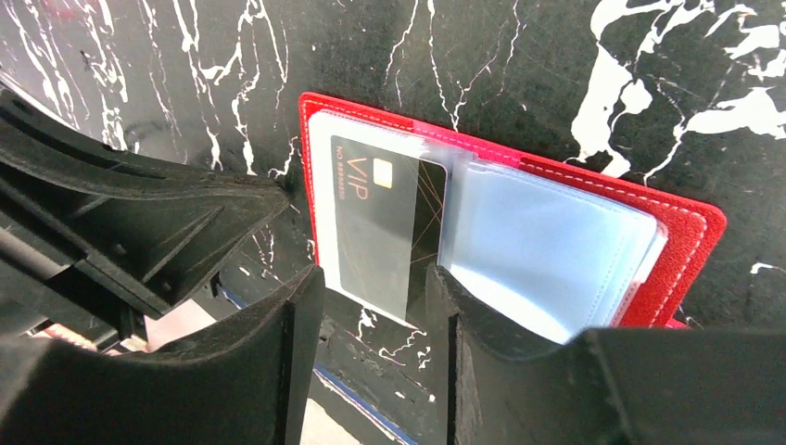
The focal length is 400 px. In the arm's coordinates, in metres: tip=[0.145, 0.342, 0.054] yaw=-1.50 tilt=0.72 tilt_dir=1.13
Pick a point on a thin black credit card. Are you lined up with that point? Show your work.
Thin black credit card: at (375, 218)
Spot straight below the gripper: (411, 243)
Gap right in the image: about -0.019 m
Gap up in the image: about 0.006 m
Image right, in the arm's axes = (cos(yaw), sin(yaw)) = (cos(-1.50), sin(-1.50)) = (0.071, -0.997)
Image up, in the arm's axes = (-sin(yaw), cos(yaw)) = (0.997, 0.071)
Move = gap right * image right + gap up * image up = -0.019 * (0.071, -0.997) + 0.006 * (0.997, 0.071) = (0.005, 0.019) m
Goal = tip + move = (0.145, 0.342) + (0.005, 0.019) = (0.150, 0.361) m
Distance to move = sqrt(0.005^2 + 0.019^2) = 0.01965 m
Lined up (within 0.02 m)? 0.01965 < 0.02, so yes
